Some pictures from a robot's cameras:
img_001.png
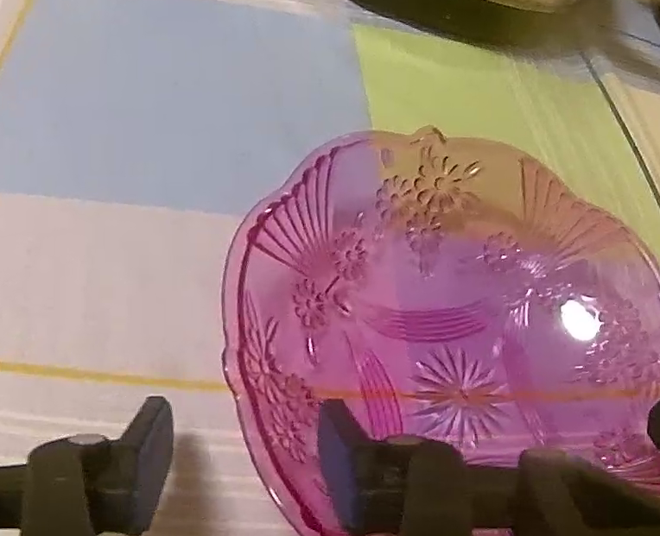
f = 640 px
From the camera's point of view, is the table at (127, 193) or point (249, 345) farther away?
the table at (127, 193)

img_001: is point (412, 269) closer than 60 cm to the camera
Yes.

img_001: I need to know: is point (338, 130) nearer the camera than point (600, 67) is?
Yes.

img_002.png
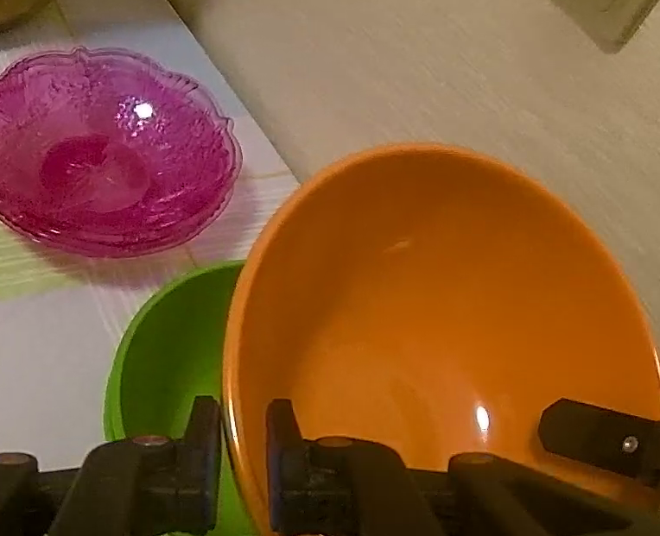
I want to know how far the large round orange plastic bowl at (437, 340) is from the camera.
About 22.8 cm from the camera.

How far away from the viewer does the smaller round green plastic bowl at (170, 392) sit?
The depth is 32.1 cm.

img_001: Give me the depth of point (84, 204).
It's about 23.1 cm away.

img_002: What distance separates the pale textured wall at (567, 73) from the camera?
Estimated at 34.2 cm.

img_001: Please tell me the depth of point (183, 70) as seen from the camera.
That's 28.9 cm.

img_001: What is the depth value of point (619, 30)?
Point (619, 30) sits about 44.9 cm away.

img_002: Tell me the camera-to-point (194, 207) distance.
Somewhere near 40.8 cm.

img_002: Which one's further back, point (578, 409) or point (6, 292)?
Point (6, 292), it's more distant.

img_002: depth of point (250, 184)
50.9 cm.

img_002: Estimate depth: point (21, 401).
32.5 cm from the camera.

